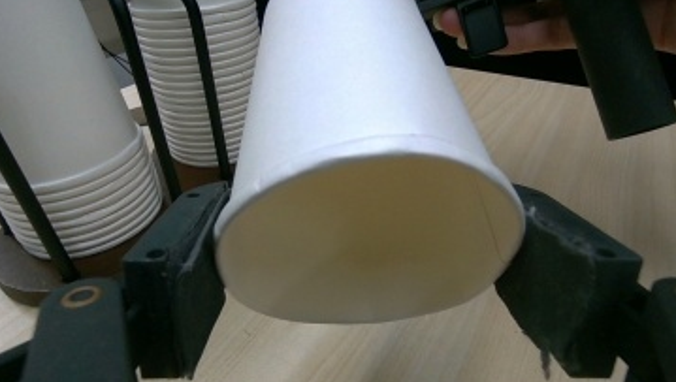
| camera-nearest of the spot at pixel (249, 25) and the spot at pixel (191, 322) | the spot at pixel (191, 322) |
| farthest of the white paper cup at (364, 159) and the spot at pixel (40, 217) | the spot at pixel (40, 217) |
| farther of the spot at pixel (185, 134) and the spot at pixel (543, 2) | the spot at pixel (185, 134) |
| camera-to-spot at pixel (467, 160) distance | 0.06 m |
